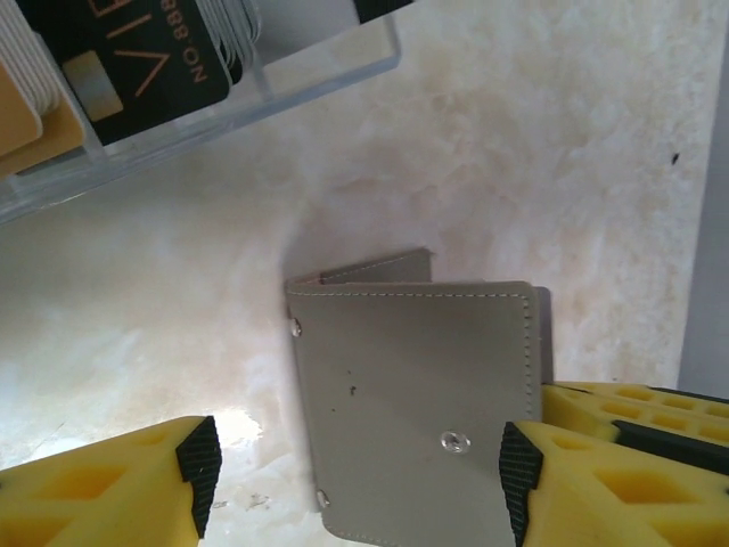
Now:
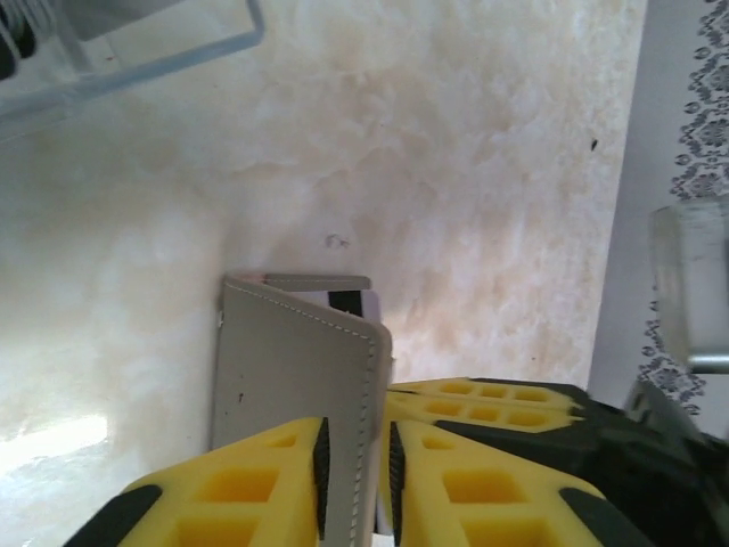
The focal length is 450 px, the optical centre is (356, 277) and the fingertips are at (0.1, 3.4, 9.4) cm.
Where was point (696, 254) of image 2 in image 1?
out of view
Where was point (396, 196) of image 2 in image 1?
[481, 210]
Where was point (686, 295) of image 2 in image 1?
out of view
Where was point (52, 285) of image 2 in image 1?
[193, 284]
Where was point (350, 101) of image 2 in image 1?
[439, 121]
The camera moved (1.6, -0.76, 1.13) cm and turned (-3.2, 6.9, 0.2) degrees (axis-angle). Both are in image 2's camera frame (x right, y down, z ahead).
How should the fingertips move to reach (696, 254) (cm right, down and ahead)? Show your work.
Same point in image 1: out of view, so can't triangulate
Depth ≈ 9.7 cm
Right of the camera = (x - centre x) × depth / focal length = (696 - 356) × 9.7 / 450 = 7.3 cm
Down from the camera = (y - centre y) × depth / focal length = (254 - 277) × 9.7 / 450 = -0.5 cm
Offset = (right, down, depth) - fingertips = (7.3, -0.5, 9.7) - (0.1, 3.4, 9.4) = (7.2, -3.9, 0.3) cm
Would closing now pinch that exact spot? no
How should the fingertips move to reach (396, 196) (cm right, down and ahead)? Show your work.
Same point in image 1: (481, 210)
Lens distortion: small
Without the rotation = (481, 210) rotated by (3.2, -6.9, -0.2) degrees = (425, 186)
Parallax in x = 425 - 396 = 29 px
Pixels from centre = 425 - 356 = 69 px
Depth = (focal length × move right - pixels from centre × move ahead) / parallax = (450 × 1.6 - 69 × 1.13) / 29 = (720 - 77.97) / 29 = 642.03 / 29 = 22.1 cm
Right of the camera = (x - centre x) × depth / focal length = (396 - 356) × 22.1 / 450 = 2.0 cm
Down from the camera = (y - centre y) × depth / focal length = (196 - 277) × 22.1 / 450 = -4.0 cm
Offset = (right, down, depth) - fingertips = (2.0, -4.0, 22.1) - (0.1, 3.4, 9.4) = (1.9, -7.4, 12.7) cm
Would closing now pinch that exact spot? no
